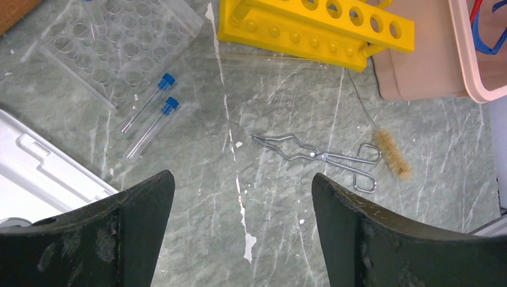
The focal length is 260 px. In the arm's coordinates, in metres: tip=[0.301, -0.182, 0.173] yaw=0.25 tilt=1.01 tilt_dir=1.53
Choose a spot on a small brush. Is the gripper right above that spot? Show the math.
Small brush: at (400, 167)
Going straight down, the gripper lands at: (188, 167)
Offset right in the picture ≈ 0.327 m
Offset up in the picture ≈ 0.000 m
Picture right, in the arm's axes = (cos(yaw), sin(yaw)) = (cos(0.25), sin(0.25)) = (0.969, 0.247)
Picture up, in the arm's axes = (-sin(yaw), cos(yaw)) = (-0.247, 0.969)
Move = offset right × picture right + offset up × picture up = 0.327 × (0.969, 0.247) + 0.000 × (-0.247, 0.969) = (0.317, 0.081) m
New position = tip + move = (0.301, -0.182) + (0.317, 0.081) = (0.618, -0.101) m
Length of the move = √(0.317² + 0.081²) = 0.327 m
Lined up (within 0.02 m)? 0.327 ≥ 0.02, so no
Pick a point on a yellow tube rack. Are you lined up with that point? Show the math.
Yellow tube rack: at (310, 32)
Going straight down, the gripper lands at: (188, 167)
Offset right in the picture ≈ 0.158 m
Offset up in the picture ≈ 0.186 m
Picture right, in the arm's axes = (cos(yaw), sin(yaw)) = (cos(0.25), sin(0.25)) = (0.969, 0.247)
Picture up, in the arm's axes = (-sin(yaw), cos(yaw)) = (-0.247, 0.969)
Move = offset right × picture right + offset up × picture up = 0.158 × (0.969, 0.247) + 0.186 × (-0.247, 0.969) = (0.107, 0.219) m
New position = tip + move = (0.301, -0.182) + (0.107, 0.219) = (0.408, 0.037) m
Length of the move = √(0.107² + 0.219²) = 0.244 m
Lined up (within 0.02 m)? 0.244 ≥ 0.02, so no
